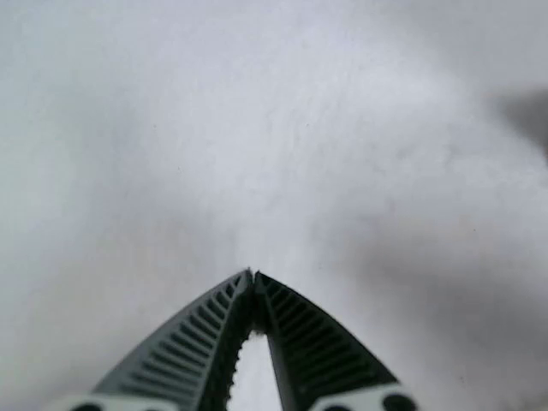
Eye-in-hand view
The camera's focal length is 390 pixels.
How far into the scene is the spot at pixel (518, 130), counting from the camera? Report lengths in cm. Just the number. 17.7
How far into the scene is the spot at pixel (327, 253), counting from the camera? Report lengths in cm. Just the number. 16.8
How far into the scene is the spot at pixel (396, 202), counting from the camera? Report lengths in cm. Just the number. 17.2
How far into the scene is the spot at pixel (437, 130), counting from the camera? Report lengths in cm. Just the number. 17.9
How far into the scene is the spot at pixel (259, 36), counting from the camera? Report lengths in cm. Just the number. 19.9
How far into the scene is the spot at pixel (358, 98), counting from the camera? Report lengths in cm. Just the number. 18.6
